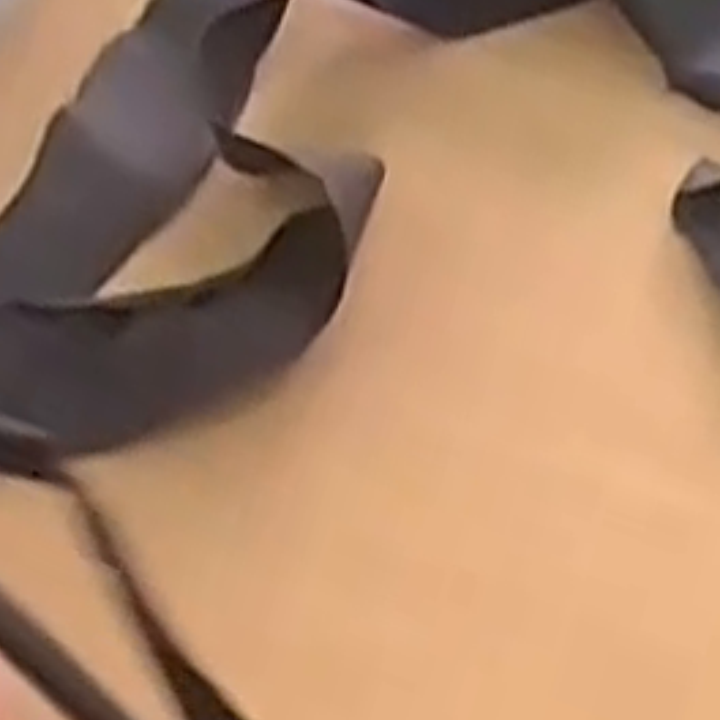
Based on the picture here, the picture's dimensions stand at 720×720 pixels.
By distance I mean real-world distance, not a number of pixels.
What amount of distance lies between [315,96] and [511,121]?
3.7cm

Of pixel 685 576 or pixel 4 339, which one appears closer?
pixel 685 576

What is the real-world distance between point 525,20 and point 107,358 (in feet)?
0.330

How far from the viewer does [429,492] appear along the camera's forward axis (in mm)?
277

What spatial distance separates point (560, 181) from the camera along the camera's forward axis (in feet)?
1.017

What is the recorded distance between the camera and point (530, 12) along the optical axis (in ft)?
1.074

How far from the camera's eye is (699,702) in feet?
0.862

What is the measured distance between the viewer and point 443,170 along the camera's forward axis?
31.4 centimetres

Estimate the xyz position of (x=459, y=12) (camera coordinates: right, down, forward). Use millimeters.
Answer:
(19, -64, 328)

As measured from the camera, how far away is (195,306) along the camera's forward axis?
0.309 metres

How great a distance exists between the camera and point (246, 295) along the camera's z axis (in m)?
0.307

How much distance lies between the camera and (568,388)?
0.946 ft

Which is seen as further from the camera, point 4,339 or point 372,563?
point 4,339

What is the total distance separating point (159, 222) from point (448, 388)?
6.6 centimetres

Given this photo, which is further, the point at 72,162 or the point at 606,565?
the point at 72,162

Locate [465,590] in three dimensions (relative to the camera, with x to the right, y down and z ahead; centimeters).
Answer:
(1.6, 3.6, 26.9)

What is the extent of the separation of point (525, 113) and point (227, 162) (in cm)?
5.5

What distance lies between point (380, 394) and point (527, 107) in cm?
6.6

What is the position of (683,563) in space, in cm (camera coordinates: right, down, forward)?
(5.2, 3.2, 27.2)

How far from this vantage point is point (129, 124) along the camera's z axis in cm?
32.5

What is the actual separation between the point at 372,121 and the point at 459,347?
5.2cm
